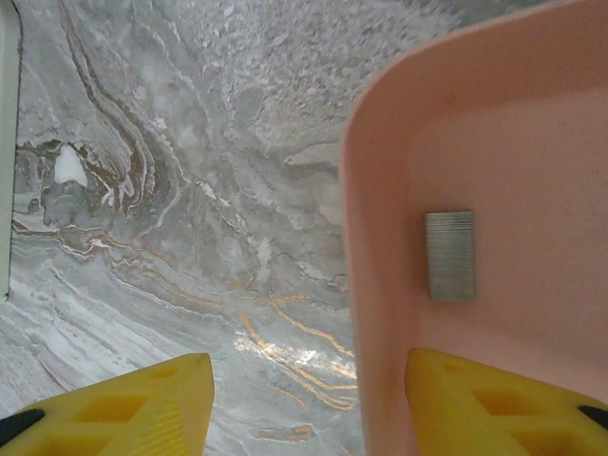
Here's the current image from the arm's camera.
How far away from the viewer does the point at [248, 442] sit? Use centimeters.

15.0 cm.

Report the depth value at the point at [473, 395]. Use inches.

2.7 in.

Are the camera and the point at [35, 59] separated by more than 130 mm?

Yes.

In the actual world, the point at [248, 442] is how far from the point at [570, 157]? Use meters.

0.150 m.

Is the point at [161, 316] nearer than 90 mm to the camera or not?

No.

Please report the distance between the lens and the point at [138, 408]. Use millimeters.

71 mm.

